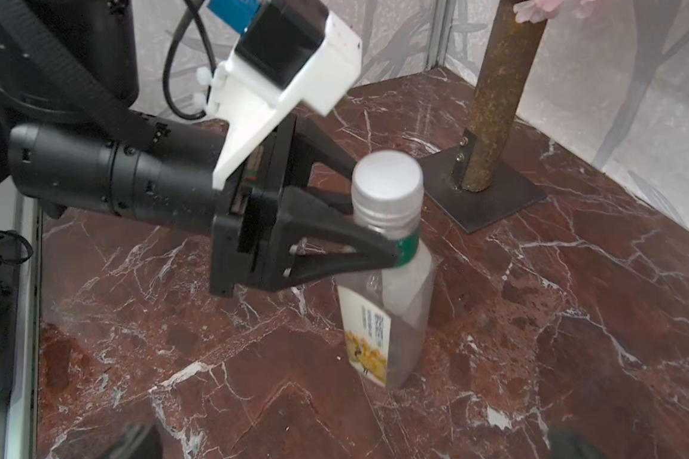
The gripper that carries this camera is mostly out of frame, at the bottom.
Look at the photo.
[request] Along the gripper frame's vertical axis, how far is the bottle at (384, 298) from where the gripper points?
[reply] 7.9 centimeters down
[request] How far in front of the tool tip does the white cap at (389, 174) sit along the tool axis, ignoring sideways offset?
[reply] 14.9 centimeters
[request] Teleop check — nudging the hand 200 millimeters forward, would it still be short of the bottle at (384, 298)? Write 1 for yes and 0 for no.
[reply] 0
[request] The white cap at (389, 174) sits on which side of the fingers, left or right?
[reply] right
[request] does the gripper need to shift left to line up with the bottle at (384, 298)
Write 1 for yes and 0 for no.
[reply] 0
